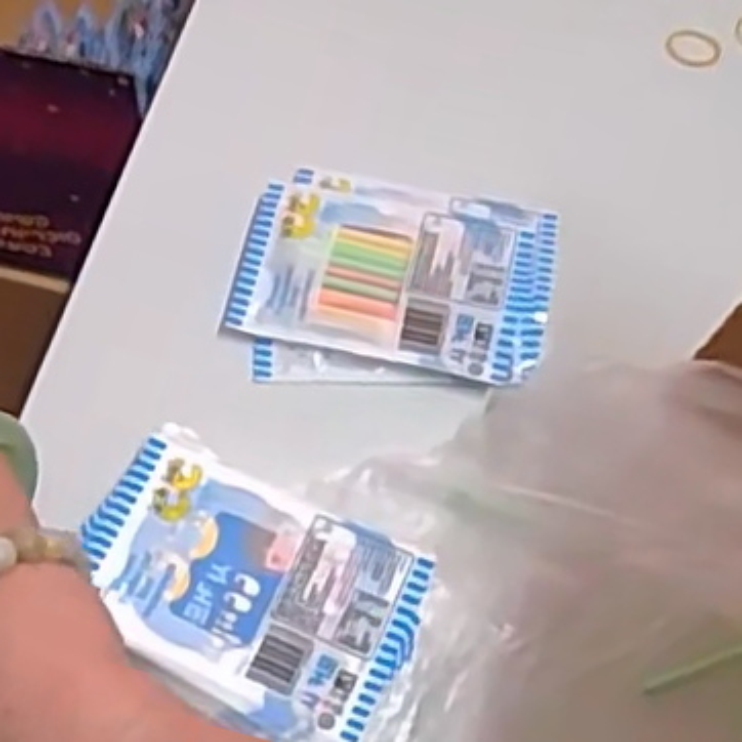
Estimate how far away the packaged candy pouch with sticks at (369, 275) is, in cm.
47.4
